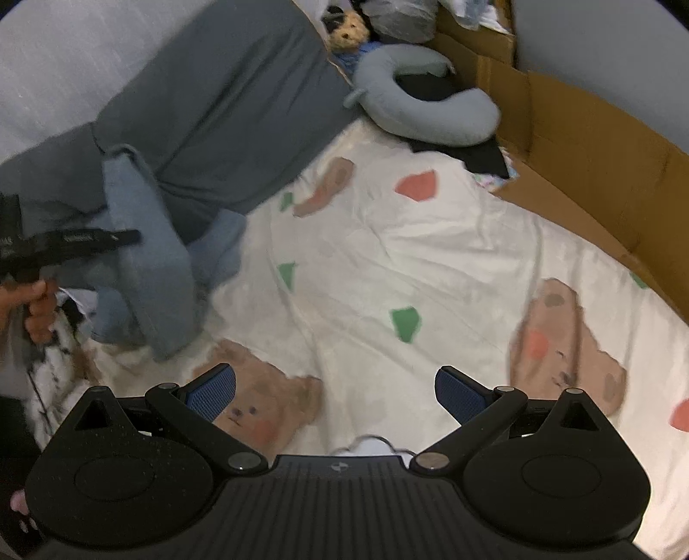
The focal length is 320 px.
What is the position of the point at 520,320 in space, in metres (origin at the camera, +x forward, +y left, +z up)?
(0.372, -0.237, -0.042)

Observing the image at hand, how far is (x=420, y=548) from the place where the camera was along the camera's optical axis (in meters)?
0.034

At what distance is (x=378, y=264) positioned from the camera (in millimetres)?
486

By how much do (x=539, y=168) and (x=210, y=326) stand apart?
716 millimetres

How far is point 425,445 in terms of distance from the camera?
320 mm

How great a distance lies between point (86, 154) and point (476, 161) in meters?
0.788

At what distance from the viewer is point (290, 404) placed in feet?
1.301

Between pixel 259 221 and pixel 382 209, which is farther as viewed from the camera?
pixel 259 221

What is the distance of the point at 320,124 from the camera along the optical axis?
22.83 inches

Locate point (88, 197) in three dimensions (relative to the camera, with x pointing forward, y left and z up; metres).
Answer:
(0.486, 0.534, 0.193)

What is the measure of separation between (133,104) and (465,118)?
0.647 meters

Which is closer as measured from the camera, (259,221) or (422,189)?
(422,189)

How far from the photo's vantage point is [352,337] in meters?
0.430

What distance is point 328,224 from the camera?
55.6 centimetres

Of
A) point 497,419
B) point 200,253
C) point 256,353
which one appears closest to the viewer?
point 497,419

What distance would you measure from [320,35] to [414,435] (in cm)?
76.2

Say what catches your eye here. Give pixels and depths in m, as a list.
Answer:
- bed [388,259]: 0.486 m

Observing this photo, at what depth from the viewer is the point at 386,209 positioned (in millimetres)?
521
